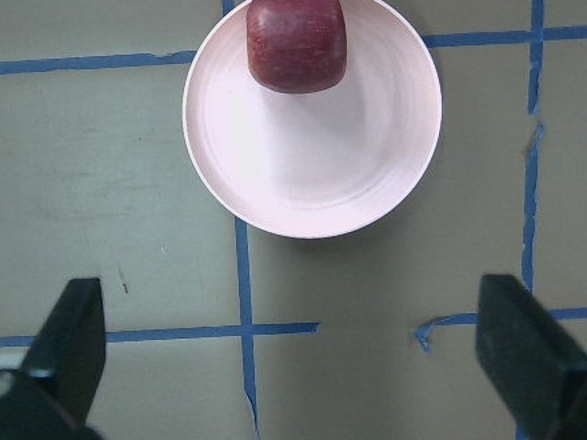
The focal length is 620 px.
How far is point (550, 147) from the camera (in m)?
0.504
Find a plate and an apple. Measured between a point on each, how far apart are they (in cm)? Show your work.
Plate: at (314, 186), depth ≈ 50.5 cm
Apple: at (296, 39), depth ≈ 40.8 cm
Offset across the image ≈ 10.5 cm
Depth offset = 50.5 - 40.8 = 9.7 cm
Distance = sqrt(offset across the image^2 + depth offset^2) = sqrt(10.5^2 + 9.7^2) = 14.3 cm
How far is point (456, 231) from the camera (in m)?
0.519
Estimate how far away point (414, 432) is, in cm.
55.8
